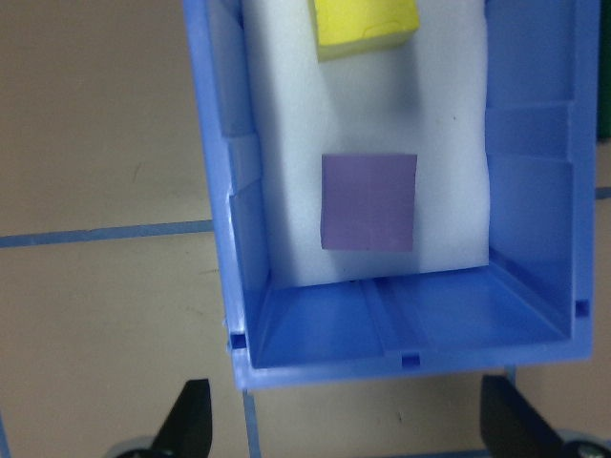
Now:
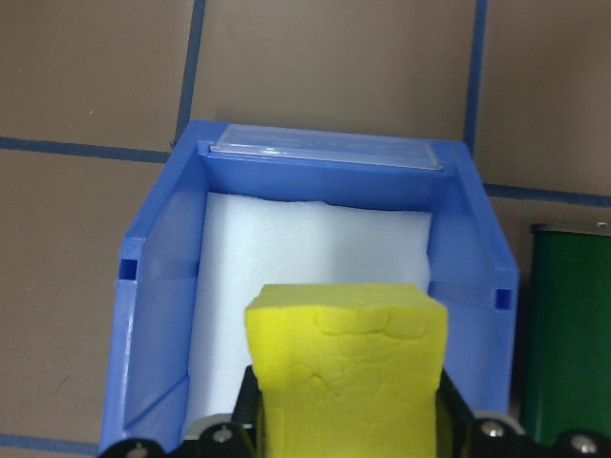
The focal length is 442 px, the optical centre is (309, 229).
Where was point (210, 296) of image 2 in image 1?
[262, 47]
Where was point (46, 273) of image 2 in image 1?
[89, 66]
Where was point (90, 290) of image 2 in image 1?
[137, 76]
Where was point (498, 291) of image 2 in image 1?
out of view
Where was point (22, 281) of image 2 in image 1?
[68, 80]
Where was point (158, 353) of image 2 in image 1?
[231, 86]
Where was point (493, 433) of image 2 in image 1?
on the gripper
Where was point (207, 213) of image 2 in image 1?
out of view
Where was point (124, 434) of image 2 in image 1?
[224, 143]
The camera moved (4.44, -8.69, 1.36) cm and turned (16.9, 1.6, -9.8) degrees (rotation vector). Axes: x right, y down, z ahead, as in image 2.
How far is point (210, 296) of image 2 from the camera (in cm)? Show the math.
Match in image 1: (262, 47)
Lens distortion: small
Corrected for the turn = (262, 47) rotated by (-16.9, -1.6, 9.8) degrees = (272, 180)
Shift in y = 180 − 296 = -116 px
Pixels from centre = 180 − 229 = -49 px
Depth = (focal length × move down − pixels from centre × move ahead) / shift = (442 × (-8.69) − (-49) × 1.36) / (-116) = (-3840.98 − (-66.64)) / (-116) = -3774.34 / (-116) = 32.5 cm
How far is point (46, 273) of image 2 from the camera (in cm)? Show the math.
Match in image 1: (89, 66)
Lens distortion: small
Corrected for the turn = (89, 66) rotated by (-16.9, -1.6, 9.8) degrees = (108, 168)
Shift in y = 168 − 273 = -105 px
Pixels from centre = 168 − 229 = -61 px
Depth = (focal length × move down − pixels from centre × move ahead) / shift = (442 × (-8.69) − (-61) × 1.36) / (-105) = (-3840.98 − (-82.96)) / (-105) = -3758.02 / (-105) = 35.8 cm
